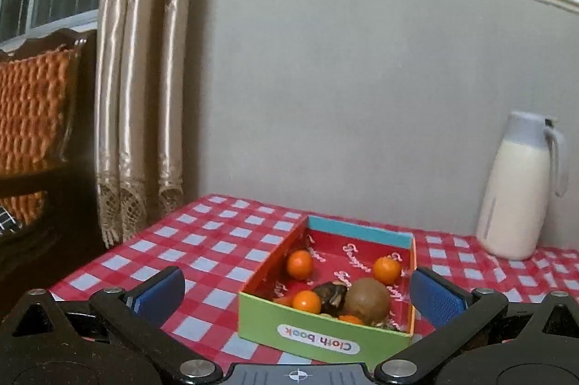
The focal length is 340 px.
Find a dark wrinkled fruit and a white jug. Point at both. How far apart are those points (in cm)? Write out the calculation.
Dark wrinkled fruit: at (330, 293), depth ≈ 36.4 cm
White jug: at (517, 193), depth ≈ 49.6 cm
Gap across the image ≈ 35.0 cm
Depth gap = 49.6 − 36.4 = 13.2 cm
Straight-line distance = √(gap across the image² + depth gap²) = √(35.0² + 13.2²) = 37.4 cm
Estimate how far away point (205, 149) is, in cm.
77.7
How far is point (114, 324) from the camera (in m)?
0.073
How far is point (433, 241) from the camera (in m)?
0.590
